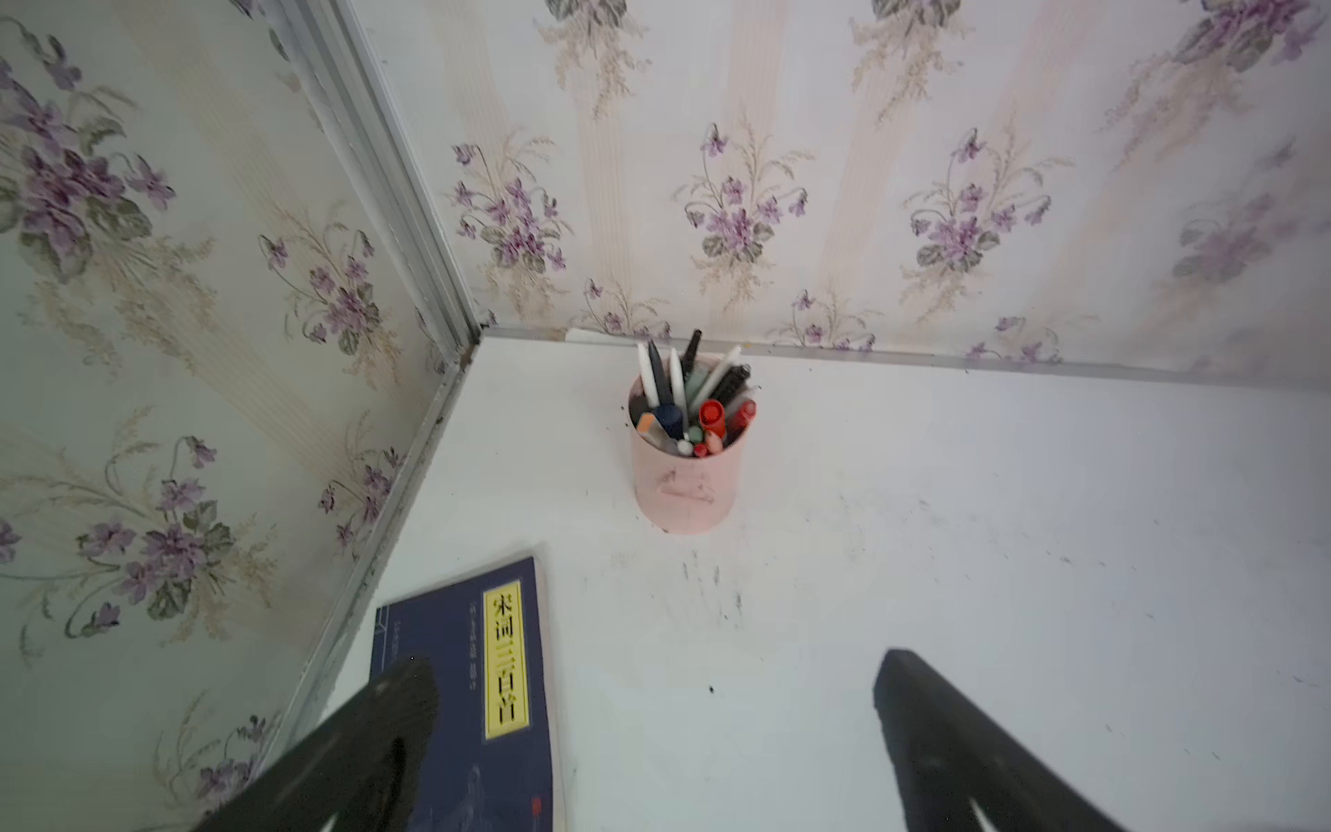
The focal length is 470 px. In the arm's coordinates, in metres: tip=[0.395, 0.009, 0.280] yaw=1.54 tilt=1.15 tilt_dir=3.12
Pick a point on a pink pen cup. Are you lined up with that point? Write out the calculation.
Pink pen cup: at (686, 489)
Spot straight below the gripper: (665, 767)
Gap right in the picture: about 0.018 m
Gap up in the picture: about 0.146 m
Picture right, in the arm's axes = (cos(yaw), sin(yaw)) = (cos(1.54), sin(1.54)) = (0.031, 1.000)
Picture up, in the arm's axes = (-sin(yaw), cos(yaw)) = (-1.000, 0.031)
Move = gap right * picture right + gap up * picture up = 0.018 * (0.031, 1.000) + 0.146 * (-1.000, 0.031) = (-0.145, 0.023) m
Target = tip + move = (0.395, 0.009) + (-0.145, 0.023) = (0.250, 0.032) m
Distance to move = sqrt((-0.145)^2 + 0.023^2) = 0.147 m
Lined up (within 0.02 m)? 0.147 >= 0.02, so no
